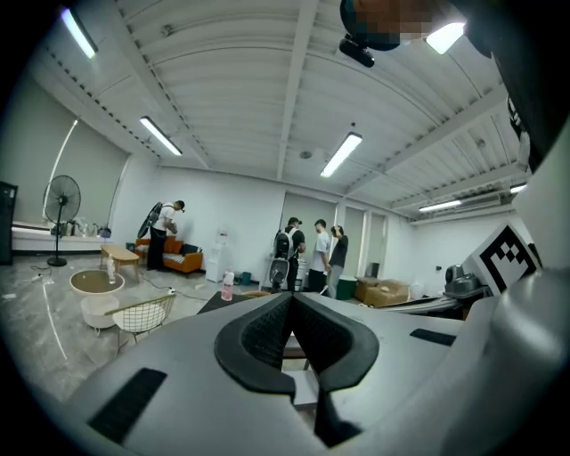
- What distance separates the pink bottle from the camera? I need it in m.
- 0.76 metres
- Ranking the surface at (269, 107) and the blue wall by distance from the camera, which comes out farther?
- This image doesn't seem to have a blue wall in it.
